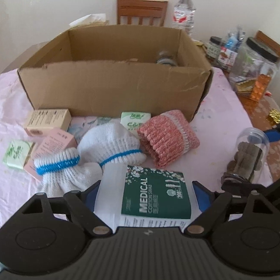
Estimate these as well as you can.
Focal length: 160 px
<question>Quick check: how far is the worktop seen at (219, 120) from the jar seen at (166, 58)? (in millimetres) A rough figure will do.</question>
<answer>About 167mm.</answer>
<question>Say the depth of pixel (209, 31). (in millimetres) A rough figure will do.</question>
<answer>About 1053mm.</answer>
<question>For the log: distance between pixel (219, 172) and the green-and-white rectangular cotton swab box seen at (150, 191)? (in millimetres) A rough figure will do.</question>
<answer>About 139mm.</answer>
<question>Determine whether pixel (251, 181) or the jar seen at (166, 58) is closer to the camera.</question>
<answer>Pixel (251, 181).</answer>
